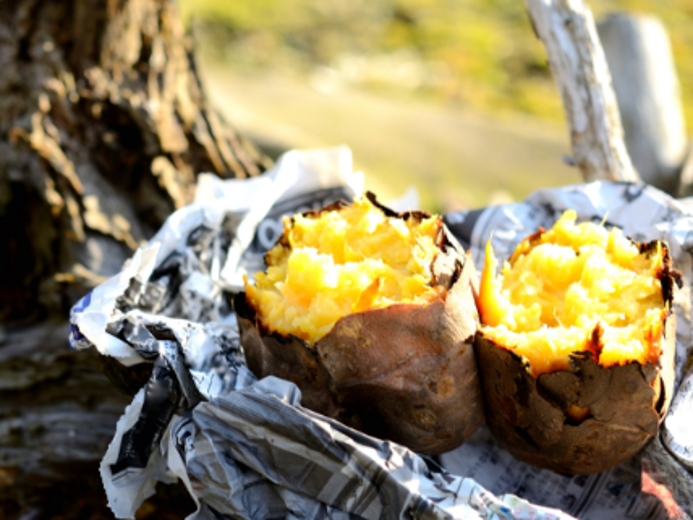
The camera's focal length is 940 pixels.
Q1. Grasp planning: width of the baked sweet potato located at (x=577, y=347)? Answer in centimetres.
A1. 6.3 centimetres

